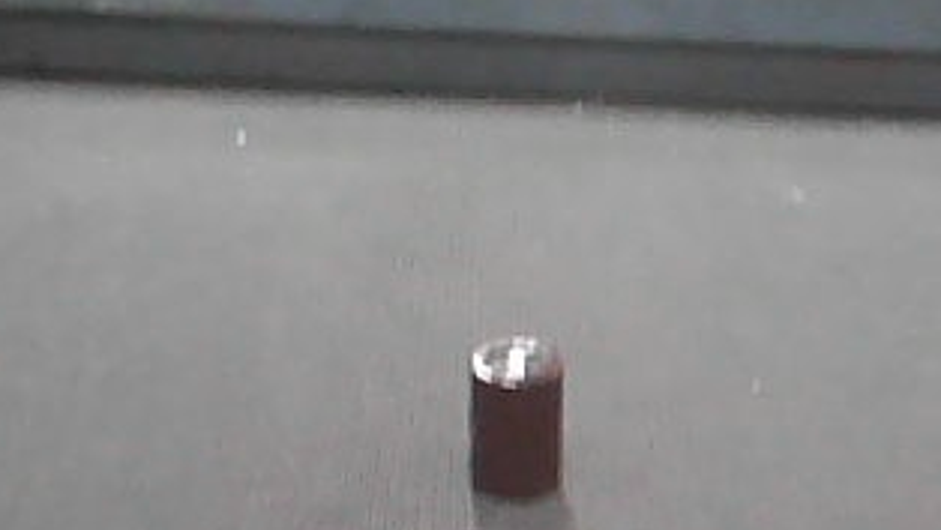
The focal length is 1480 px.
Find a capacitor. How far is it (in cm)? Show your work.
Pixel: (519, 417)
Opposite edges: (515, 336), (515, 498)
Apparent size = 498 − 336 = 162 px
Real size ≈ 5.1 cm
Distance = focal length × real size ÷ apparent size = 1480 × 5.1 ÷ 162 = 46.6 cm
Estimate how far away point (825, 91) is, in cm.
94.7
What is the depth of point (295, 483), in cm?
45.4
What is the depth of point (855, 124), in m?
0.898
